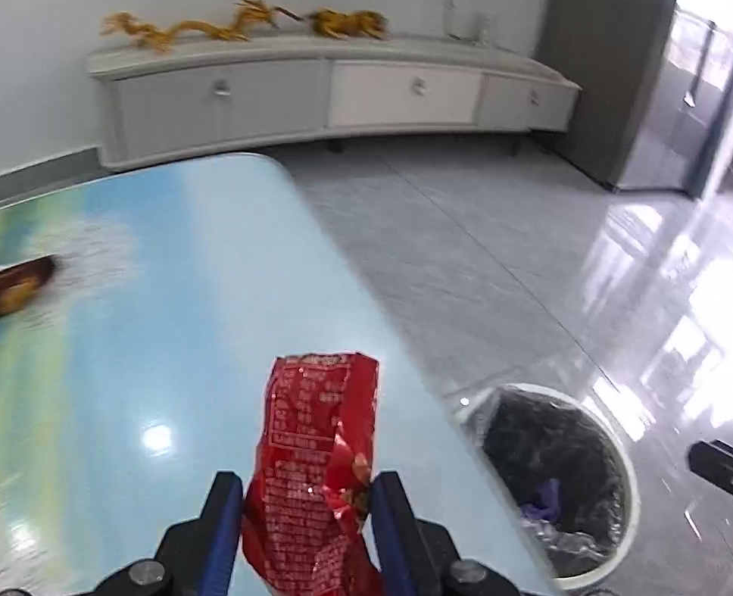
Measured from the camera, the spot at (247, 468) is 0.19 meters away.
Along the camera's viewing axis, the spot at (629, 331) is 1.12 meters out.
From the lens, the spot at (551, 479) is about 0.52 meters away.
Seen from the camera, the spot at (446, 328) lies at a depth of 0.99 meters.
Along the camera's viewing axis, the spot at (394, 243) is 1.19 meters out.
